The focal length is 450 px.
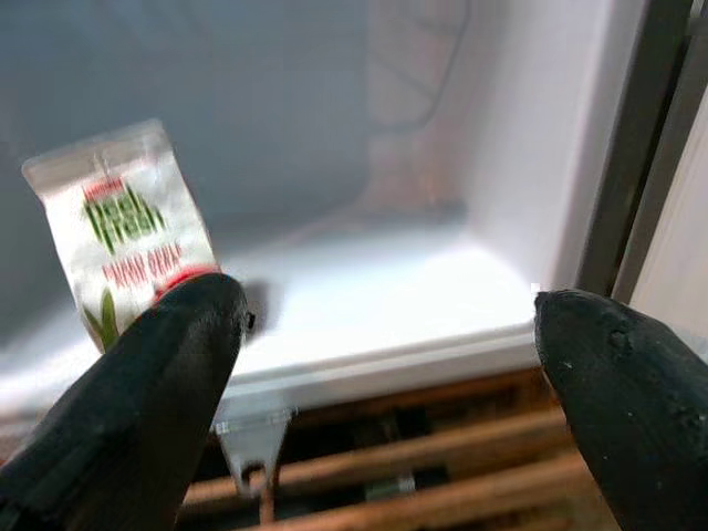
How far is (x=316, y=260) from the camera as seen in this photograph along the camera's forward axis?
33.6 centimetres

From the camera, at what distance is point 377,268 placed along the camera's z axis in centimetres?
31.7

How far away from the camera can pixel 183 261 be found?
0.222 metres

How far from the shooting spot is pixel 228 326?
0.090 meters

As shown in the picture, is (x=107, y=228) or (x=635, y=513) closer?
(x=635, y=513)

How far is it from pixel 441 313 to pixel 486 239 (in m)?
0.071

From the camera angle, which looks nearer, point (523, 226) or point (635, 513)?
point (635, 513)

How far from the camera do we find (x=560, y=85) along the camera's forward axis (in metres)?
0.208

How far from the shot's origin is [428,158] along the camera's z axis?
350mm

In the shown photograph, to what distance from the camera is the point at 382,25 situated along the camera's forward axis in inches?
12.14

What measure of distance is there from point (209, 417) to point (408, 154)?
1.001 feet

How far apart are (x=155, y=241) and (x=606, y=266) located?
22.5 cm

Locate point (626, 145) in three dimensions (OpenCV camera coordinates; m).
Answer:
(0.118, -0.050, 0.193)

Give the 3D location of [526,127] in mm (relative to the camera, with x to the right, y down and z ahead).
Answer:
(92, -71, 240)

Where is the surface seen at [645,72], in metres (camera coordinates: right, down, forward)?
(0.116, -0.074, 0.177)

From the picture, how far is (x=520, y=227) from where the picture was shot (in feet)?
0.859

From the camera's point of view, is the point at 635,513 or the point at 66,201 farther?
the point at 66,201

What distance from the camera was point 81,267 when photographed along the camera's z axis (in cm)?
21.2

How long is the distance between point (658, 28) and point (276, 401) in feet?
0.782

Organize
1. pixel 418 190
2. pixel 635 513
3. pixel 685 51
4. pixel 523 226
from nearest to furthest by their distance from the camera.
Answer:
1. pixel 635 513
2. pixel 685 51
3. pixel 523 226
4. pixel 418 190

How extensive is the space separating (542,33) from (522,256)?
0.118 metres

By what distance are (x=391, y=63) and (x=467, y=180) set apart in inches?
4.01

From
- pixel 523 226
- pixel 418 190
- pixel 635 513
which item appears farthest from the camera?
pixel 418 190
